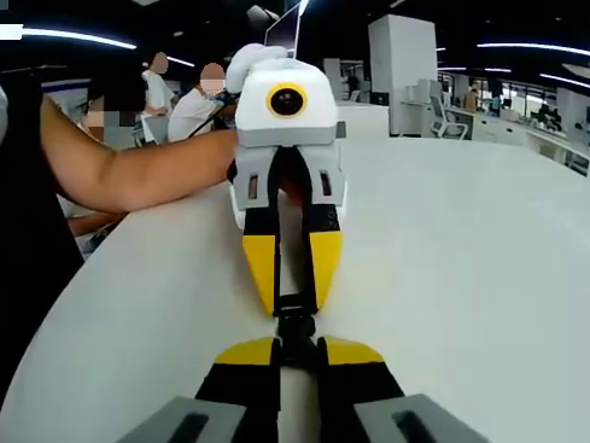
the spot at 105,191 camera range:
0.282 m
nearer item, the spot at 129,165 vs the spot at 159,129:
The spot at 129,165
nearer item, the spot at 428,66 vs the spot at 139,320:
The spot at 139,320
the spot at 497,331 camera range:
0.109 m
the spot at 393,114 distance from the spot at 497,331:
4.881 m
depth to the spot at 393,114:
4.183 m
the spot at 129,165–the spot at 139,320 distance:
0.237 m
